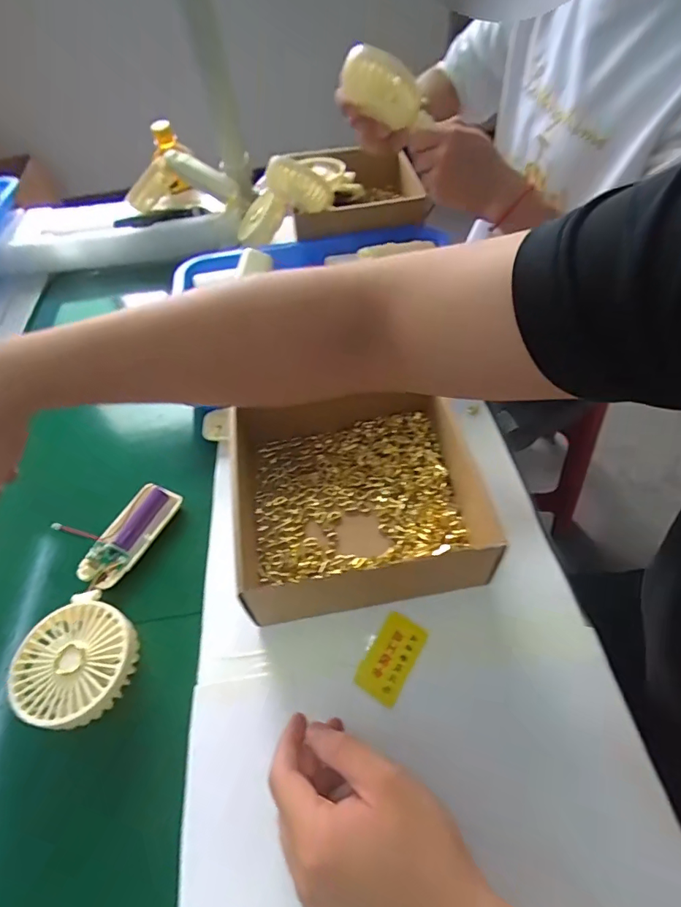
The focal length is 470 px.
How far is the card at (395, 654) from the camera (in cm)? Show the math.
Edge pixels: (409, 619), (370, 697)
Real size ≈ 6.8 cm
Apparent size = √((409 − 370)² + (697 − 619)²) = 87 px
Depth = focal length × real size / apparent size = 470 × 6.8 / 87 = 36.7 cm
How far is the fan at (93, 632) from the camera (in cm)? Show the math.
Edge pixels: (181, 497), (20, 721)
Real size ≈ 23.7 cm
Apparent size = √((181 − 20)² + (721 − 497)²) = 276 px
Depth = focal length × real size / apparent size = 470 × 23.7 / 276 = 40.4 cm
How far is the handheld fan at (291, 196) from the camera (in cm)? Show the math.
Edge pixels: (295, 160), (253, 248)
Real size ≈ 14.2 cm
Apparent size = √((295 − 253)² + (248 − 160)²) = 98 px
Depth = focal length × real size / apparent size = 470 × 14.2 / 98 = 68.1 cm
